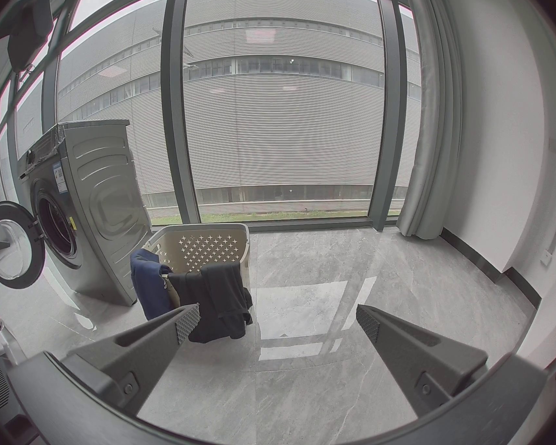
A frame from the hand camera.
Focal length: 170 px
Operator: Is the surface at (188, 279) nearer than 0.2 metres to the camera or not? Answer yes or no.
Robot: No.
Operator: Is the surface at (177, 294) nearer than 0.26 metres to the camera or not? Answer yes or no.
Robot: No.
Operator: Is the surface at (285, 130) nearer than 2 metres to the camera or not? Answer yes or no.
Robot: Yes.
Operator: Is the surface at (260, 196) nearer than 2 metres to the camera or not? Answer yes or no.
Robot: Yes.
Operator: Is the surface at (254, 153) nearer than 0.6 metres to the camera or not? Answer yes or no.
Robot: No.
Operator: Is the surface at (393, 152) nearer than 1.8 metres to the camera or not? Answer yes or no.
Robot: Yes.
